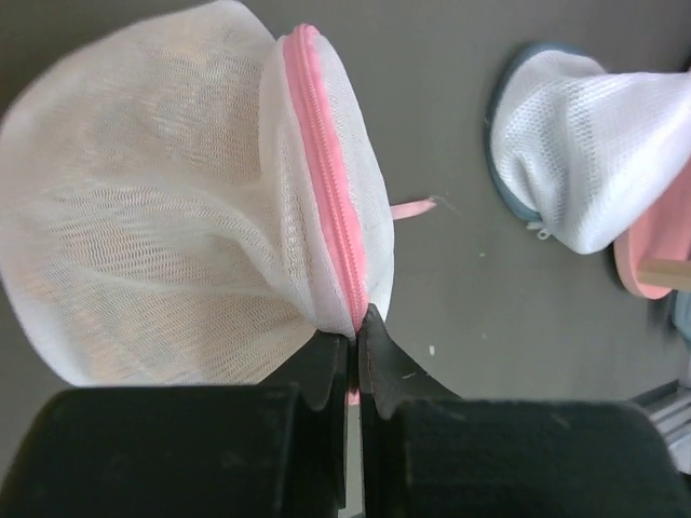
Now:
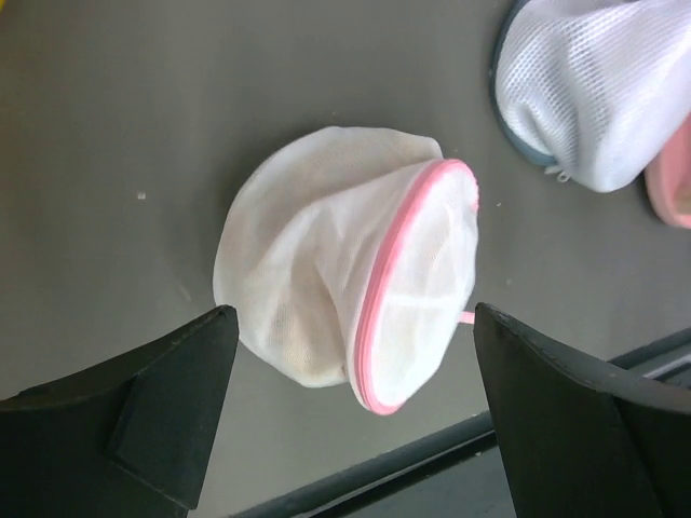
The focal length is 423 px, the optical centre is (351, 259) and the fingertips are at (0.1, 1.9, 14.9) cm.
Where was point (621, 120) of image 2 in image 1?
[614, 183]
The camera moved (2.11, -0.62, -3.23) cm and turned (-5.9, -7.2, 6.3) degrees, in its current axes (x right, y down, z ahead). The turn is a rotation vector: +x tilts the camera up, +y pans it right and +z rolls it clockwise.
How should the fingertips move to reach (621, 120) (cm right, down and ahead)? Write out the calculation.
Same point in image 1: (614, 183)
Lens distortion: small
Corrected for the turn = (614, 183) rotated by (5.9, 7.2, -6.3) degrees = (690, 92)
Disparity in x = 690 - 621 = 69 px
Pixels from centre = 690 - 351 = 339 px
Depth = (focal length * move right - pixels from centre * move ahead) / disparity = (423 * 2.11 - 339 * (-3.23)) / 69 = (892.53 - (-1094.97)) / 69 = 1987.5 / 69 = 28.8 cm
Right of the camera ~ 18.7 cm
Down from the camera ~ -9.6 cm
Offset = (right, down, depth) - fingertips = (18.7, -9.6, 28.8) - (0.1, 1.9, 14.9) = (18.6, -11.5, 13.9) cm
If I closed now, would that point be between the fingertips? no
